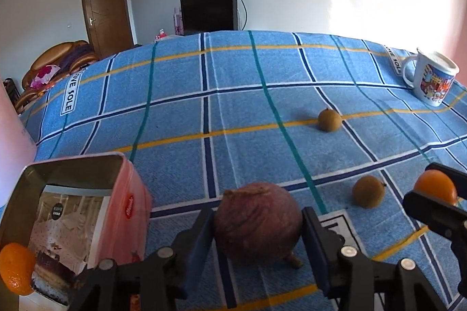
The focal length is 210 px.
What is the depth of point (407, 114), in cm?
24.6
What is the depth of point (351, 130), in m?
0.217
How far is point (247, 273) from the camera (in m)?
0.114
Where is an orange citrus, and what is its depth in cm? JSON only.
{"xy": [432, 182], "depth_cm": 9.6}
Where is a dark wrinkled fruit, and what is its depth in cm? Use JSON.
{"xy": [258, 221], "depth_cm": 9.3}
